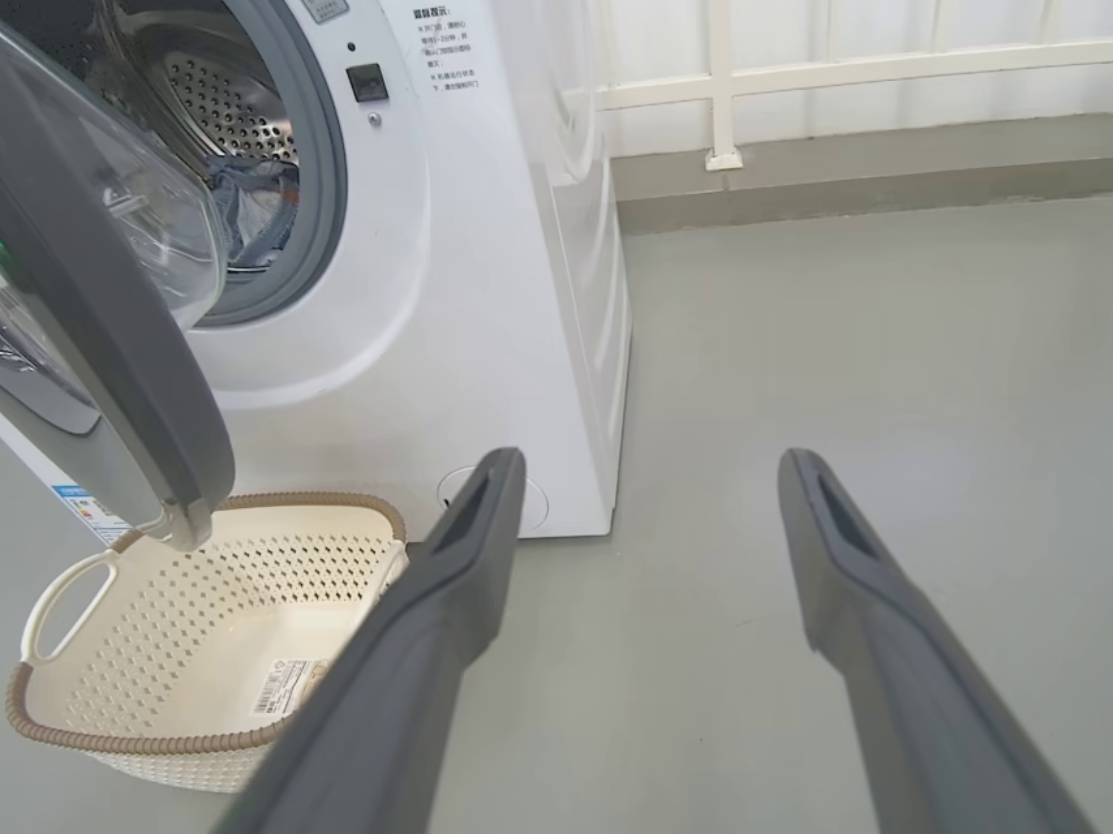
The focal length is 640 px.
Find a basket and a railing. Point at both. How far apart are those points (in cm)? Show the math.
Basket: pixel (170, 686), depth ≈ 55.6 cm
Railing: pixel (639, 95), depth ≈ 111.9 cm
Gap across the image ≈ 87.2 cm
Depth gap = 111.9 - 55.6 = 56.3 cm
Straight-line distance = sqrt(gap across the image^2 + depth gap^2) = sqrt(87.2^2 + 56.3^2) = 103.8 cm
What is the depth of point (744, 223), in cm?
117.8
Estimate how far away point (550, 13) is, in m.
0.477
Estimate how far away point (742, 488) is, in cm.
65.6
